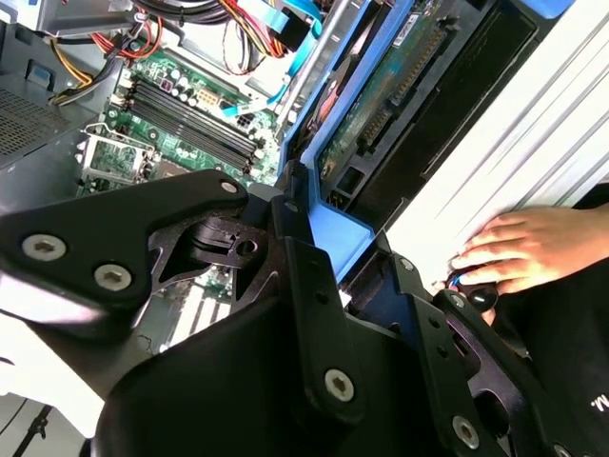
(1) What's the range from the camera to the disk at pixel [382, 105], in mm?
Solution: 122 millimeters.
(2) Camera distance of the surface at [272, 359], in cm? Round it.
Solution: 7 centimeters.
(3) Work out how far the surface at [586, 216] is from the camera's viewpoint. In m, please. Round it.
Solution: 0.44 meters.
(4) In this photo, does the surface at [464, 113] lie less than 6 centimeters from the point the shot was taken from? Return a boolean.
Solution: False
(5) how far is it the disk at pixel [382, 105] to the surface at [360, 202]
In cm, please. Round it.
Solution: 3 centimeters.
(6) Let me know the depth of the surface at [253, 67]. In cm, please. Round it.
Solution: 36 centimeters.
